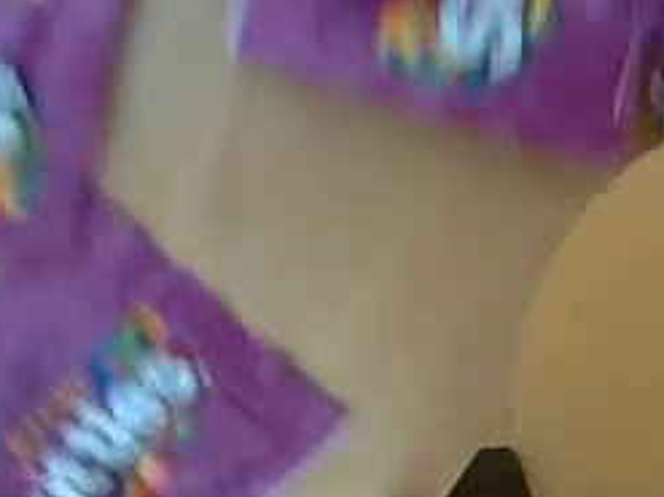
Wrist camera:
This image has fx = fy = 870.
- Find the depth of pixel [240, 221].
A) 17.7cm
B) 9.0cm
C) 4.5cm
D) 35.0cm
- A
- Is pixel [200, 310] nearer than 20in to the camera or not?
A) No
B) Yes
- B
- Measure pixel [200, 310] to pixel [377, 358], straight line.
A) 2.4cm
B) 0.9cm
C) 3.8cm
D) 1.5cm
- C
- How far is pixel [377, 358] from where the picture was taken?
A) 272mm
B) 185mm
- B
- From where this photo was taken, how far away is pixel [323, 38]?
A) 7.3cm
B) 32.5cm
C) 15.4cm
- C
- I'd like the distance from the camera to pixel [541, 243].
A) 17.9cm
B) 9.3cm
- A
